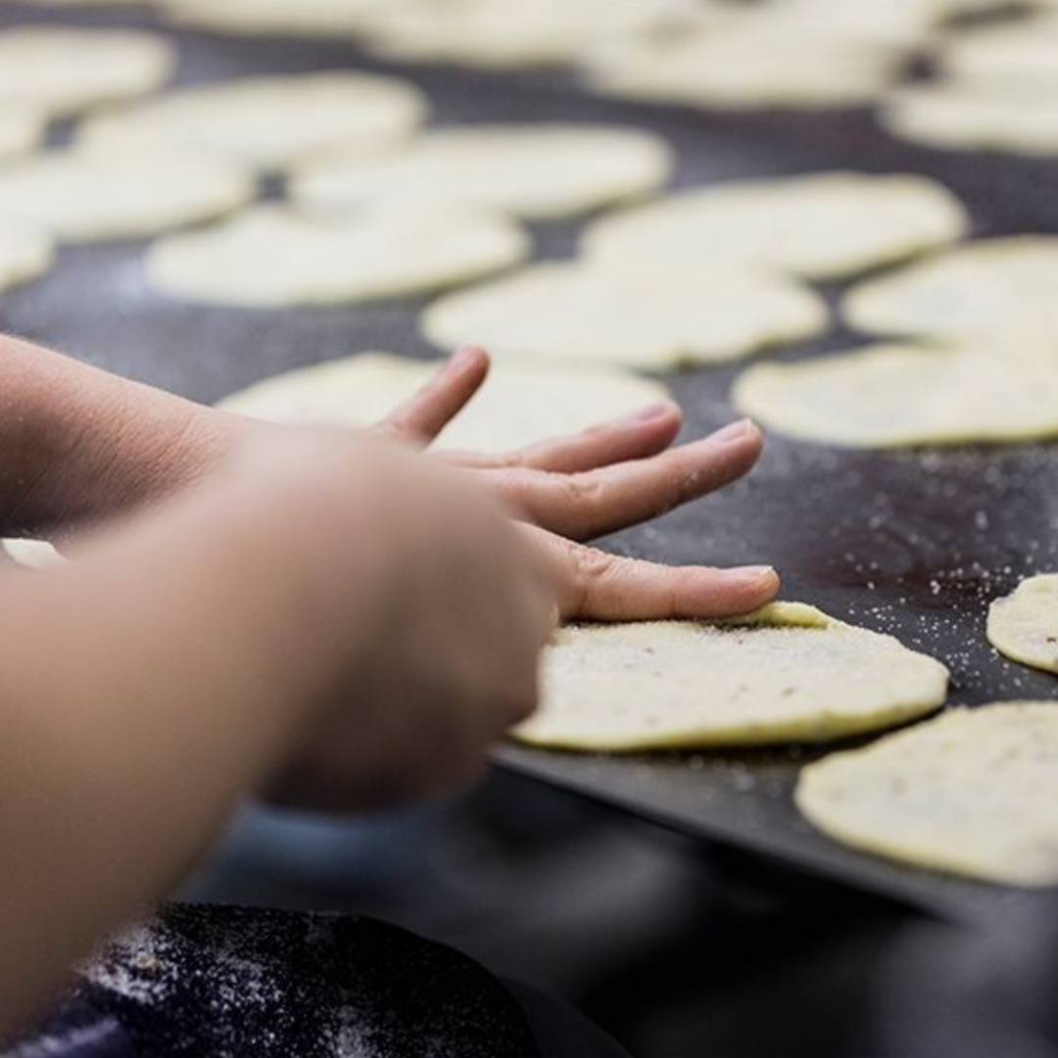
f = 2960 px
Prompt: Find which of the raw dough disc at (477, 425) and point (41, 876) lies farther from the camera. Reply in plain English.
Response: That would be the raw dough disc at (477, 425).

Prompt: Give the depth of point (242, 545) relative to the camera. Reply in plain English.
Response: Looks like 0.580 metres.

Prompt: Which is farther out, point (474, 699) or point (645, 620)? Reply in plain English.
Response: That would be point (645, 620).

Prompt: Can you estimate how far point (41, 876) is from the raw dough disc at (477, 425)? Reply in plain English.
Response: Close to 0.411 metres.

